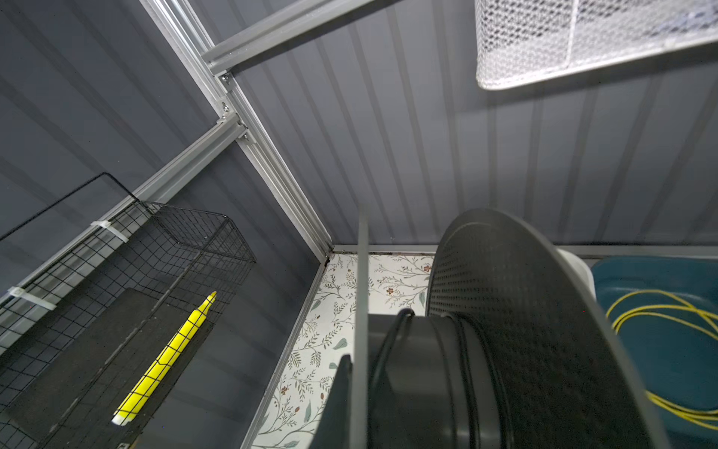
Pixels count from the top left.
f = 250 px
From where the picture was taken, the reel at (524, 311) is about 95 mm away.
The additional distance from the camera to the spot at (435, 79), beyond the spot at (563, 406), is 289 mm.
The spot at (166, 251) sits 378 mm from the camera.
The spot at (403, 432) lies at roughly 61 mm from the camera.
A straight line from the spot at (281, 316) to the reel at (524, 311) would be 583 mm long.
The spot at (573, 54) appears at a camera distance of 202 mm.
